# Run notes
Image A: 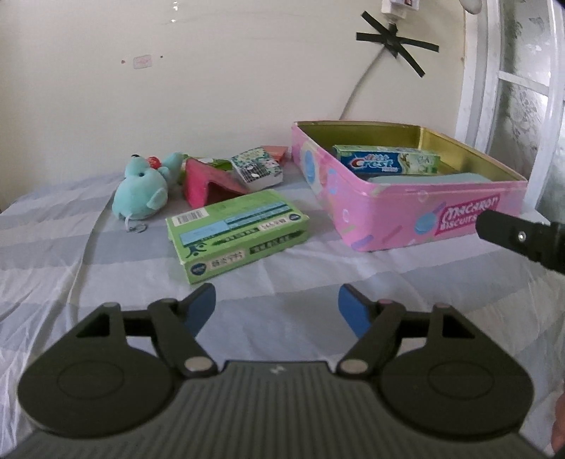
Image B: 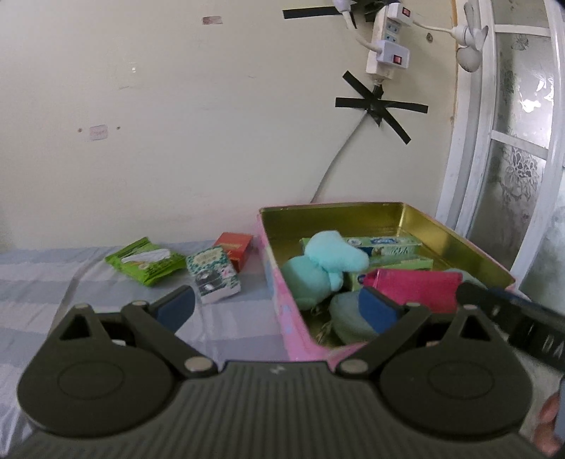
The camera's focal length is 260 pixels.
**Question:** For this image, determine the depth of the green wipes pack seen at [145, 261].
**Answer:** 14.1 inches.

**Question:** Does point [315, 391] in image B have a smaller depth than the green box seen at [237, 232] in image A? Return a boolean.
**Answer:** True

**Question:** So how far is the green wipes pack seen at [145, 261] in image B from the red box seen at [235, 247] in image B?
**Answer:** 5.7 inches.

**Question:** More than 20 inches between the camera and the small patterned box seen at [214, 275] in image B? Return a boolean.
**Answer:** False

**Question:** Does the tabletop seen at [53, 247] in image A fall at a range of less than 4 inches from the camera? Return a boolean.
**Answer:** False

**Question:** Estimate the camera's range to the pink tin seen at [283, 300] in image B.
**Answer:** 9.9 inches.

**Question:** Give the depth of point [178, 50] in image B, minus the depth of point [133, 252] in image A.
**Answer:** 2.9 inches.

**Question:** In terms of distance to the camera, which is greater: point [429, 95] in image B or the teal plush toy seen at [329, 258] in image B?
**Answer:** Point [429, 95] in image B.

